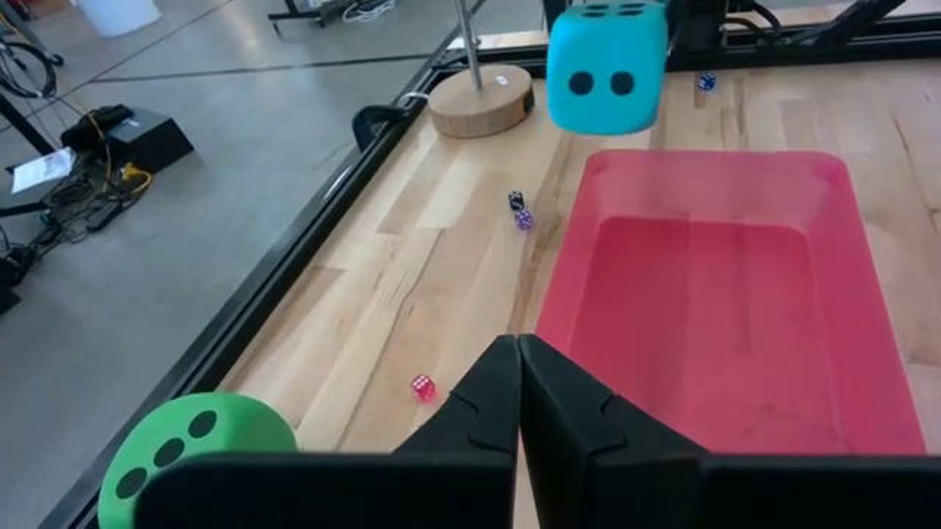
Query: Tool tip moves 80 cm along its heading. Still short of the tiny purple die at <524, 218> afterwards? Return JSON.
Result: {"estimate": false}
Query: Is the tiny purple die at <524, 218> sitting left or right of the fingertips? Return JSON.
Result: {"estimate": "right"}
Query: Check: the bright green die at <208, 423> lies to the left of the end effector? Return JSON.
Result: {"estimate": true}
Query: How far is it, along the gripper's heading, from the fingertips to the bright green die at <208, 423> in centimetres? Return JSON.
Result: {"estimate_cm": 13.4}
